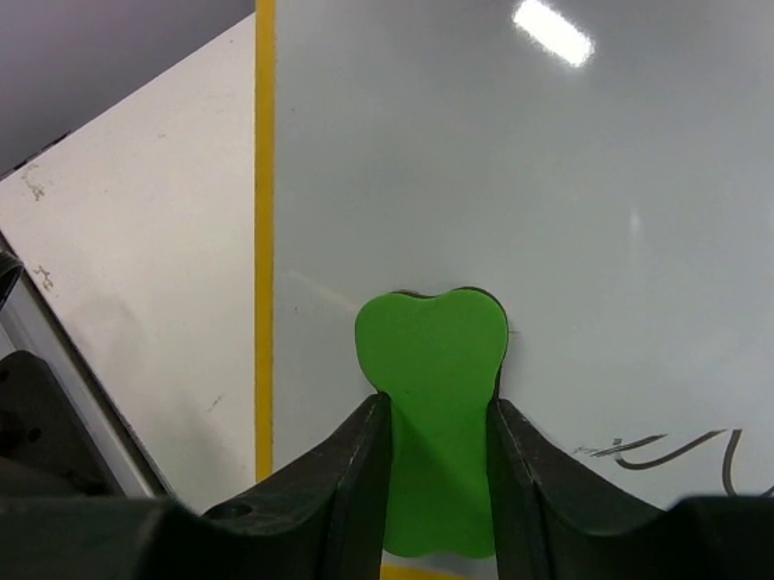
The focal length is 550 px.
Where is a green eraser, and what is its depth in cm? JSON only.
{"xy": [433, 352], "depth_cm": 14.1}
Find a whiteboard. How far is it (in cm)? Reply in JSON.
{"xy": [665, 196], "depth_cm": 13.0}
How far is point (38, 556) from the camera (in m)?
0.033
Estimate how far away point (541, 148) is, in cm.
13.0
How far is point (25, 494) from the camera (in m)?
0.173
